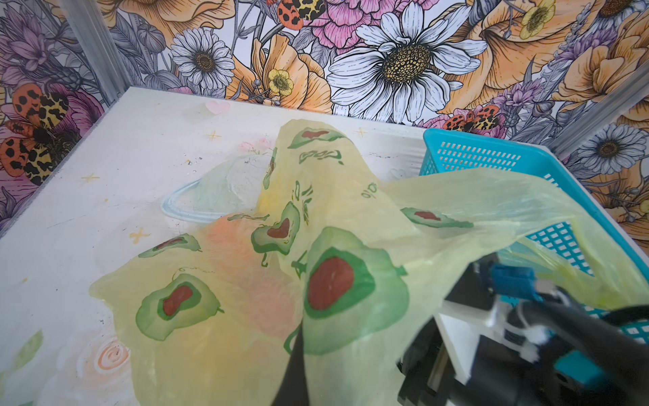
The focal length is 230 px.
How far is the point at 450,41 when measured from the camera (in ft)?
1.588

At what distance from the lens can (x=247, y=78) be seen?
530 mm

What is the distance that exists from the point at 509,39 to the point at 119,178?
788 mm

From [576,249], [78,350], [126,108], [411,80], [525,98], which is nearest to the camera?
[78,350]

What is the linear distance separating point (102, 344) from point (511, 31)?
82.0cm

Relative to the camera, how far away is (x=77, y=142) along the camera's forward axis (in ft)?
1.443

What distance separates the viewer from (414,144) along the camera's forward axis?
560 mm

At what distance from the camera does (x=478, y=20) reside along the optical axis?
0.457 metres

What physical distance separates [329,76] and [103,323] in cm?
55.0

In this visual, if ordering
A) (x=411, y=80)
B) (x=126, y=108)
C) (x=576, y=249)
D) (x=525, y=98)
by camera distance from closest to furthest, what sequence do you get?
(x=576, y=249) < (x=126, y=108) < (x=411, y=80) < (x=525, y=98)

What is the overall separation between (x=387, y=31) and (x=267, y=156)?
1.126ft

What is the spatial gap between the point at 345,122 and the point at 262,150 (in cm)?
22.9

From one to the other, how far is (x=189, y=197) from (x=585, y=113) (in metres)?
0.997

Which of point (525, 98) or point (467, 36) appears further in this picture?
point (525, 98)

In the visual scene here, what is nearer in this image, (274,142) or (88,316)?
(88,316)

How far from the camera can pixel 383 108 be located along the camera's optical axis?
0.595 meters

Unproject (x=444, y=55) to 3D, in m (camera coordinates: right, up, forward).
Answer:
(0.284, 0.288, 0.503)

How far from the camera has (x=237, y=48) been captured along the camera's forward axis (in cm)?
48.4

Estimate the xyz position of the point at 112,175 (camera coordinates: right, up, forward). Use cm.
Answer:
(-32.6, 3.0, 36.5)

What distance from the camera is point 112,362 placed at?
23.6 cm

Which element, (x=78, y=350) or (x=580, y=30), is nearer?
(x=78, y=350)

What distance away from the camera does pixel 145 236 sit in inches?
12.50

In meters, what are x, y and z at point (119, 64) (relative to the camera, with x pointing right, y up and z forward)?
(-0.423, 0.263, 0.489)
